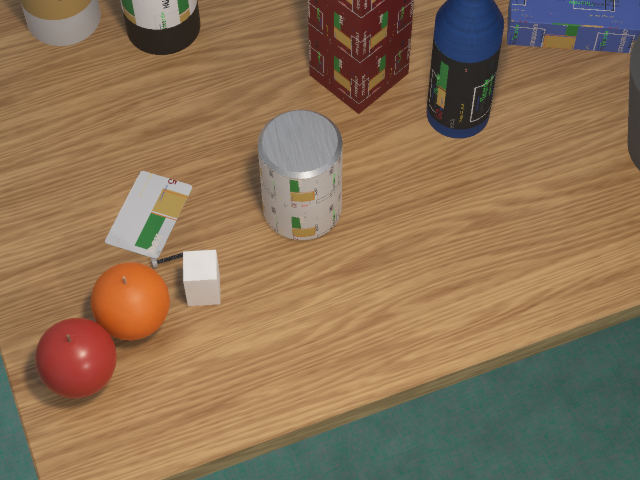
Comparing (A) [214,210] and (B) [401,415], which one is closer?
(A) [214,210]

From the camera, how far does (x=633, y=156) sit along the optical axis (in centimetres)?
129.1

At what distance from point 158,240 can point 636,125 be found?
1.482 ft

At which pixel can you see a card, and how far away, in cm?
[148, 214], 127.3 cm

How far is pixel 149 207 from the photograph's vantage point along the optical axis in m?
1.277

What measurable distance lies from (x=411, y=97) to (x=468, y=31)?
0.162 meters

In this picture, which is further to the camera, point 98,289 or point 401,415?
point 401,415

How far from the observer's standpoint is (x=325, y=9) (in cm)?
124.7

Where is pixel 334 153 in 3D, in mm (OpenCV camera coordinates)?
(13, -75, 1174)

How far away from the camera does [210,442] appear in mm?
1154

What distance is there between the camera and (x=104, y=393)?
1179 millimetres

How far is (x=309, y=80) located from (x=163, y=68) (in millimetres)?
148

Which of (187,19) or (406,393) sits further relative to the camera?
(187,19)

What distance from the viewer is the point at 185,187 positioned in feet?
4.227

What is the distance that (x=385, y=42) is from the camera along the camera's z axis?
1.275 m

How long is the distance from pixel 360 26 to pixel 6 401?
1078 mm

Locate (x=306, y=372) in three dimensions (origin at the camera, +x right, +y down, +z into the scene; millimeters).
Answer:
(-12, 116, 1188)

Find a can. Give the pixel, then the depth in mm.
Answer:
(301,174), 1165 mm

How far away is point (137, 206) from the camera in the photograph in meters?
1.278
